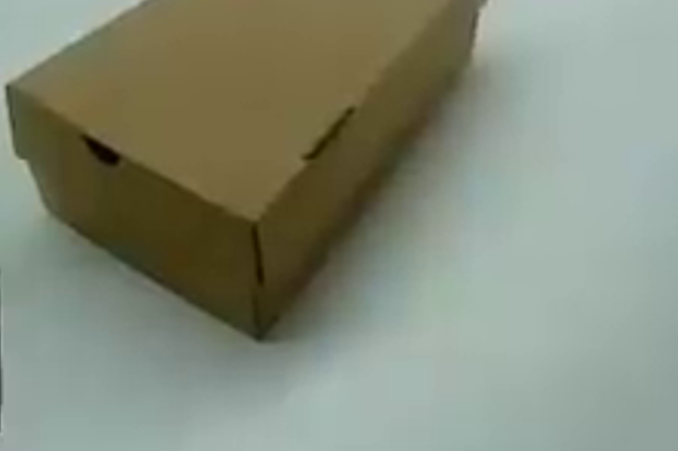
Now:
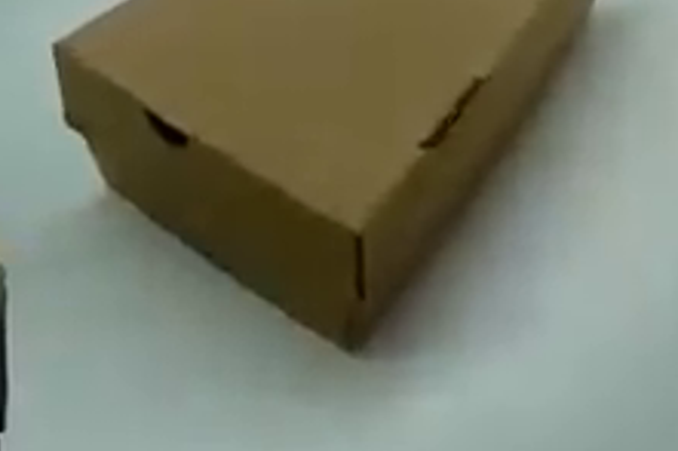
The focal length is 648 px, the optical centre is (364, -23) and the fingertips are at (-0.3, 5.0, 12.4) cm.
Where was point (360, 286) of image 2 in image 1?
[260, 274]
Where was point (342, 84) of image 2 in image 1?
[242, 113]
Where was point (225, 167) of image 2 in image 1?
[149, 179]
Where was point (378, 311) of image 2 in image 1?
[283, 304]
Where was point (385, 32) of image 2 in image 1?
[277, 72]
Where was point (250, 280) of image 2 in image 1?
[168, 281]
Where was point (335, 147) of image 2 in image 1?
[237, 159]
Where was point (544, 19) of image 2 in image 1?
[412, 62]
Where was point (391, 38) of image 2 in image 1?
[282, 77]
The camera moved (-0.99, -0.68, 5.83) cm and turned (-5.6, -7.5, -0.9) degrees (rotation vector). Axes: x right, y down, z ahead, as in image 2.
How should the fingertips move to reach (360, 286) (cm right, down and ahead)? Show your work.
Match in image 1: (260, 274)
Lens distortion: significant, but it mostly cancels in the depth
Without the rotation = (260, 274) rotated by (5.6, 7.5, 0.9) degrees = (344, 196)
Parallax in y = 196 - 286 = -90 px
Pixels from centre = 196 - (-23) = 219 px
Depth = (focal length * move down - pixels from centre * move ahead) / parallax = (648 * (-0.68) - 219 * 5.83) / (-90) = (-440.64 - 1276.77) / (-90) = -1717.41 / (-90) = 19.1 cm
Right of the camera ~ -0.1 cm
Down from the camera ~ 9.9 cm
From the fingertips = (right, down, depth) - fingertips = (-0.1, 9.9, 19.1) - (-0.3, 5.0, 12.4) = (0.2, 4.9, 6.7) cm
Would closing now pinch that exact spot? no
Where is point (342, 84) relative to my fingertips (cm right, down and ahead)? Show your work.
Match in image 1: (242, 113)
Lens distortion: too large to triangulate
Estimated depth ~ 23.1 cm
Right of the camera = (x - centre x) * depth / focal length = (342 - 364) * 23.1 / 648 = -0.8 cm
Down from the camera = (y - centre y) * depth / focal length = (84 - (-23)) * 23.1 / 648 = 3.8 cm
From the fingertips = (right, down, depth) - fingertips = (-0.8, 3.8, 23.1) - (-0.3, 5.0, 12.4) = (-0.5, -1.2, 10.7) cm
Would closing now pinch that exact spot? no
